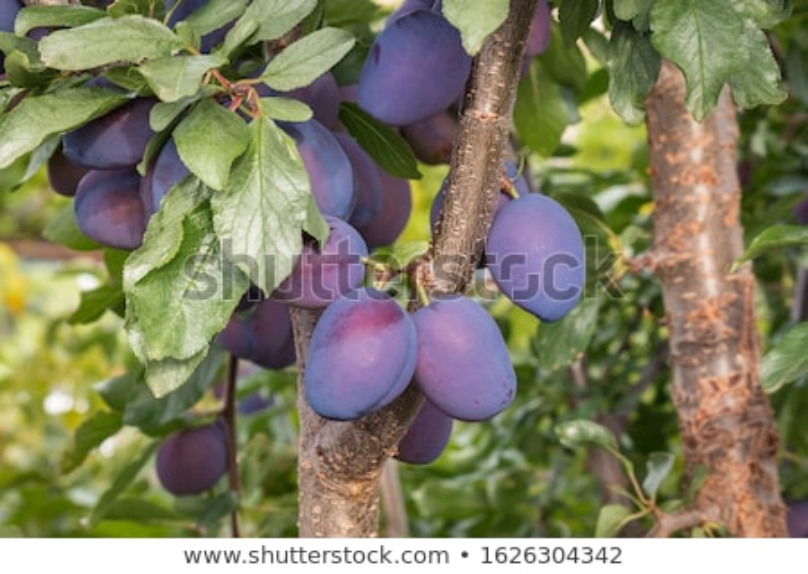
width (the ripe purple plum at [360, 356]): 4.1 cm
the green leaf at [264, 207] width across: 3.4 cm
